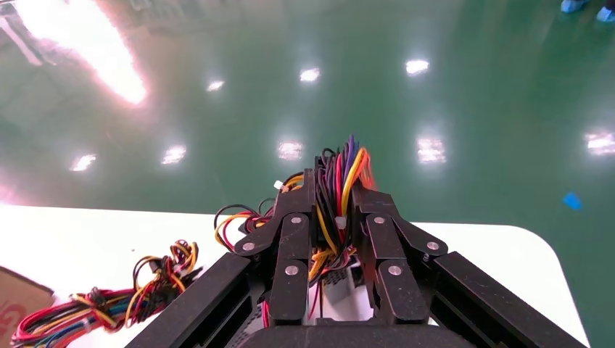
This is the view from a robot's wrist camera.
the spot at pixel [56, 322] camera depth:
0.235 m
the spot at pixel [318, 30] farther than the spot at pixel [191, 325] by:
2.351 m
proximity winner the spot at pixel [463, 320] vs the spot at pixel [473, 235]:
the spot at pixel [463, 320]
